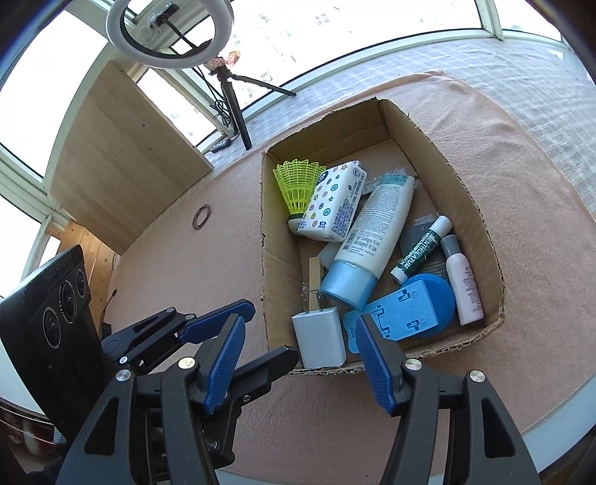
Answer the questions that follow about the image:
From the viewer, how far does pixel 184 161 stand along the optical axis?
0.465 metres

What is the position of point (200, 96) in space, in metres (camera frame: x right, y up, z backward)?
(-0.238, 0.393, -0.416)

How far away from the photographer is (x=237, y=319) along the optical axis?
0.365 feet

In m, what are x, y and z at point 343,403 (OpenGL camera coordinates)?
(0.040, -0.130, -0.175)

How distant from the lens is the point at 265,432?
7.64 inches

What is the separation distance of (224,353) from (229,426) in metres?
0.038

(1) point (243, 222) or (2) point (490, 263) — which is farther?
(1) point (243, 222)

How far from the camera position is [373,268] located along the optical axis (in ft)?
0.574

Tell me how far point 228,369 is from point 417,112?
0.374 metres

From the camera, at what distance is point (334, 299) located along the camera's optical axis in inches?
7.48

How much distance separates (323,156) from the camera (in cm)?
28.4

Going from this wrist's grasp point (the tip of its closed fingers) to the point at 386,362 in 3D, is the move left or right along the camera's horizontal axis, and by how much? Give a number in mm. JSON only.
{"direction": "right", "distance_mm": 32}

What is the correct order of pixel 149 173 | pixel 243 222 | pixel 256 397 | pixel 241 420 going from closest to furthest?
pixel 256 397 < pixel 241 420 < pixel 243 222 < pixel 149 173

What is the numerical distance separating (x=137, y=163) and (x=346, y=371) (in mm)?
622

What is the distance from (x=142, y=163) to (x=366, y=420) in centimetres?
65.8

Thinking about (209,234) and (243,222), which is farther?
(209,234)

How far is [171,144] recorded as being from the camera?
1.395 ft

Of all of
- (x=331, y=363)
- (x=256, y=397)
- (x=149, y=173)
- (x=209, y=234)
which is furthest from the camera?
(x=149, y=173)

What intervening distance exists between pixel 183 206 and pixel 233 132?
0.767 feet

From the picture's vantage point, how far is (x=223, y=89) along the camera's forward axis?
0.363m

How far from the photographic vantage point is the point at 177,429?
1.83 inches

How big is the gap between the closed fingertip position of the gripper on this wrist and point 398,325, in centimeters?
8.1

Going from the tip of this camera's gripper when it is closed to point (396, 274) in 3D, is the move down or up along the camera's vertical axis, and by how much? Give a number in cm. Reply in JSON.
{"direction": "up", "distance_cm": 2.4}

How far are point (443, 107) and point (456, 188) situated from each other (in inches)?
8.46

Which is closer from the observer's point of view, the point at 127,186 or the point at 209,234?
the point at 209,234

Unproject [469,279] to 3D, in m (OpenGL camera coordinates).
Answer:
(0.129, -0.015, -0.138)

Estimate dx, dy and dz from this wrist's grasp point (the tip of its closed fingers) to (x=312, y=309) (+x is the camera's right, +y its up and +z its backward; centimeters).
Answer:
(1.1, -0.9, -7.5)
